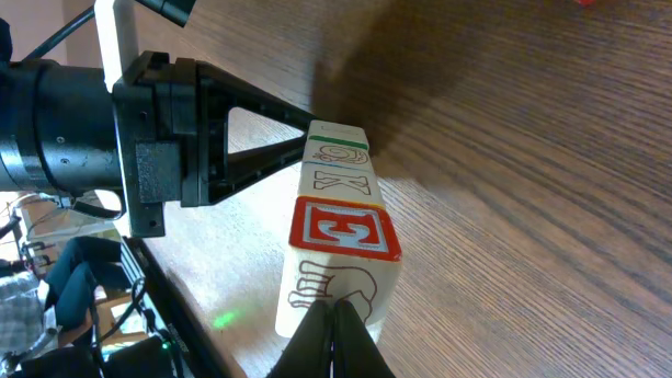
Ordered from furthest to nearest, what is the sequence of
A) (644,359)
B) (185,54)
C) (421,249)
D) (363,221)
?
(185,54), (421,249), (644,359), (363,221)

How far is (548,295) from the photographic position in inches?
5.75

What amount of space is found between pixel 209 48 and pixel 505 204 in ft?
0.851

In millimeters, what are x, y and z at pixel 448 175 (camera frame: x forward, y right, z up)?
(168, 53, 6)

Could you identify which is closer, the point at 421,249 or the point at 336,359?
the point at 336,359

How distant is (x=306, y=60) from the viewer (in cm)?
22.0

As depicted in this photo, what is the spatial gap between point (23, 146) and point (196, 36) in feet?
0.675

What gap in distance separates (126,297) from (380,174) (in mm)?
1785

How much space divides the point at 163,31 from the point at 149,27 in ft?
0.117

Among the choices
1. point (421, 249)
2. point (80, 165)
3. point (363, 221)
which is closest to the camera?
point (363, 221)

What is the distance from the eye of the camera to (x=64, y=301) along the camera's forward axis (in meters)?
1.413

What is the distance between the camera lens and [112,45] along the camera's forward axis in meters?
0.131

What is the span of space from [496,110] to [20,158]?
0.638ft

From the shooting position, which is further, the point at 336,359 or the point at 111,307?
the point at 111,307

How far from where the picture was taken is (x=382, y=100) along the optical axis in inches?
7.34

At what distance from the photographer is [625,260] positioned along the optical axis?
0.417 ft

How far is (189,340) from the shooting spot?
408mm

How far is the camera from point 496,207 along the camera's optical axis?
155mm

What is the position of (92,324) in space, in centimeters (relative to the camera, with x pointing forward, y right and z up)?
(148.8, -103.7, -58.0)

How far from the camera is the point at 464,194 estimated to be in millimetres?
164

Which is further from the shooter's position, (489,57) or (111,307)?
(111,307)

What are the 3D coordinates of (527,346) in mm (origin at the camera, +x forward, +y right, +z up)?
(155, 84, -69)

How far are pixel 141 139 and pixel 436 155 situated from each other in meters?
0.127
